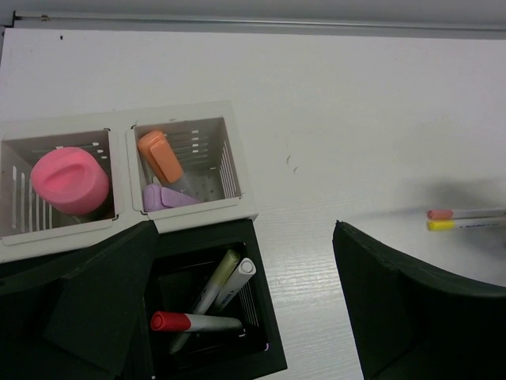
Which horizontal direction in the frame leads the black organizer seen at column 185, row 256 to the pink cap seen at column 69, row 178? left
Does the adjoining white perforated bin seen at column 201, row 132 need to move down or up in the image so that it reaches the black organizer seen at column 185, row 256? down
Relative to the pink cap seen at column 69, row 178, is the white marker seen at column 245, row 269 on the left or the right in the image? right
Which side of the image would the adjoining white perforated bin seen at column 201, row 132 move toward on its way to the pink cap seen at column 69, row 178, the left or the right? left
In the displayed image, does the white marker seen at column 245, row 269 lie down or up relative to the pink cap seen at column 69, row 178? down
